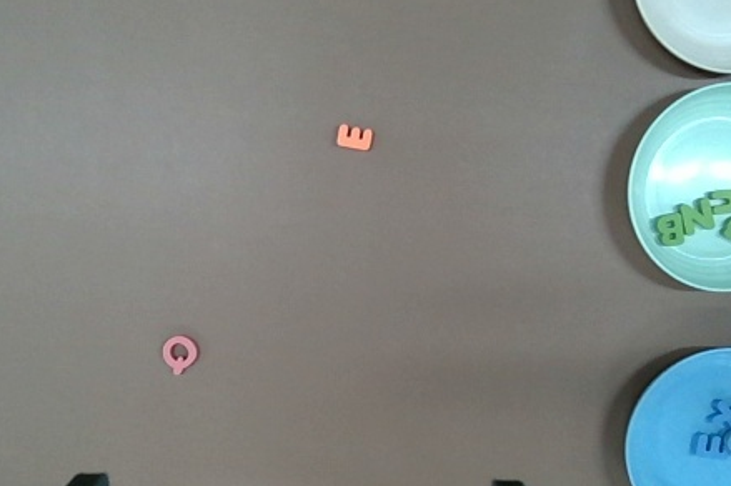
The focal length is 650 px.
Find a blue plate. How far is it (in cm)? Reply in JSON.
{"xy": [723, 441], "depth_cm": 64.9}
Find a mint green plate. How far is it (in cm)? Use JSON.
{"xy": [730, 175], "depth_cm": 62.6}
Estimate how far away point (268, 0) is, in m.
0.60
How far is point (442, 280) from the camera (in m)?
0.64
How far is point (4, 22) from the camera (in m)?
0.60
